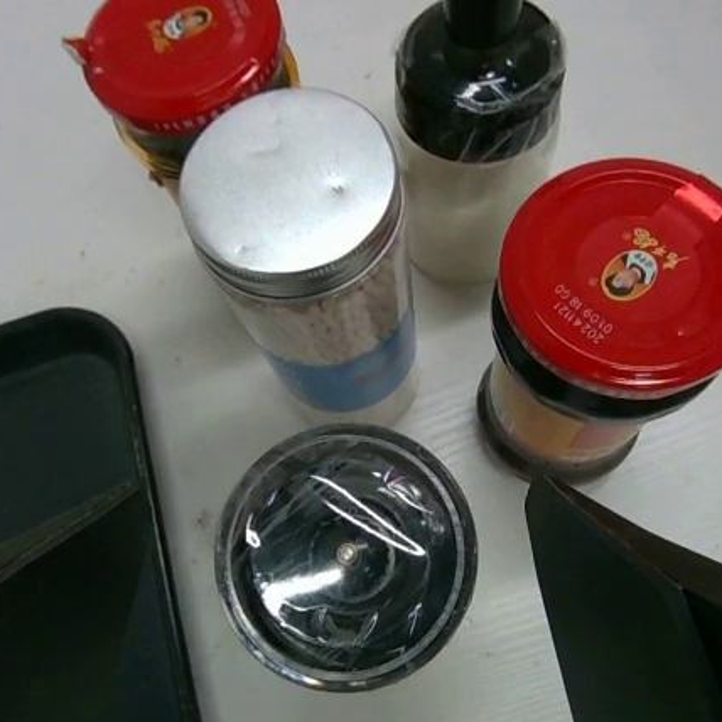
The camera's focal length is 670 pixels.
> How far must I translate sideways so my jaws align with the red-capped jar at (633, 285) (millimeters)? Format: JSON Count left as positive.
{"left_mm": -74}
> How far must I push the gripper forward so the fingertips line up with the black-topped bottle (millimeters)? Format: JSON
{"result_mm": 140}
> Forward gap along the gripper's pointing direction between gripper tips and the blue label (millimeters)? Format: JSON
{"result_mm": 74}
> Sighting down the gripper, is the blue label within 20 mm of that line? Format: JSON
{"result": false}
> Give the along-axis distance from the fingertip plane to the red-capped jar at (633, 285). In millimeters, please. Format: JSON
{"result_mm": 47}
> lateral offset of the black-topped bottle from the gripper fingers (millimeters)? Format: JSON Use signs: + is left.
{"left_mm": -45}
